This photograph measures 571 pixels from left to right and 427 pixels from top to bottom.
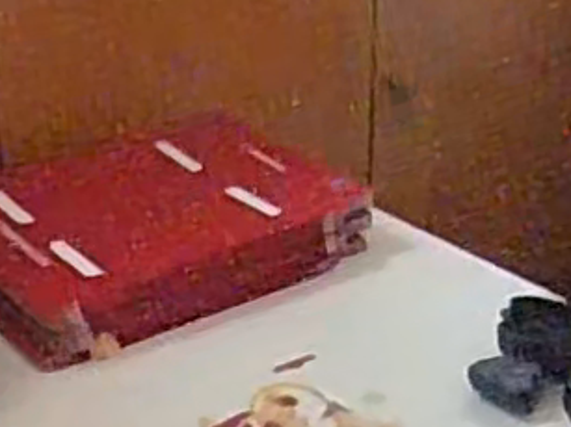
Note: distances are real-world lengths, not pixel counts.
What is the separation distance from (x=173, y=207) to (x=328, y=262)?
0.112 m

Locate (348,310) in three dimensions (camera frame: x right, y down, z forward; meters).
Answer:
(0.040, 0.062, 0.705)

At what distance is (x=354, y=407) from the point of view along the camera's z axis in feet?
2.003

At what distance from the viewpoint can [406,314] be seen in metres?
0.697

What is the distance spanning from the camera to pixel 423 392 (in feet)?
2.026

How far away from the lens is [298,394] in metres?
0.620

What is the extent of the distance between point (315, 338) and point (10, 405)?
0.614ft

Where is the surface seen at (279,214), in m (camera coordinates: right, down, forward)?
(-0.004, 0.001, 0.747)

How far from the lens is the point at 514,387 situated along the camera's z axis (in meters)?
0.618

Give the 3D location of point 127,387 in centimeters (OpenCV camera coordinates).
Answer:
(-9.0, 9.9, 62.6)

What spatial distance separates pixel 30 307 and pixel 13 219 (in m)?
0.101

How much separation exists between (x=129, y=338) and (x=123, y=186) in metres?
0.157

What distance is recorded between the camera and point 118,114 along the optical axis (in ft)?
2.852

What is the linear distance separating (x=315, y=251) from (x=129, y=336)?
0.152m

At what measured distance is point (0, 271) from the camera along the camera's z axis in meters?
0.692

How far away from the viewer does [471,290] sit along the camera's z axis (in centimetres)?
72.7

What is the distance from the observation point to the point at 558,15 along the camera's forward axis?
1.480 metres
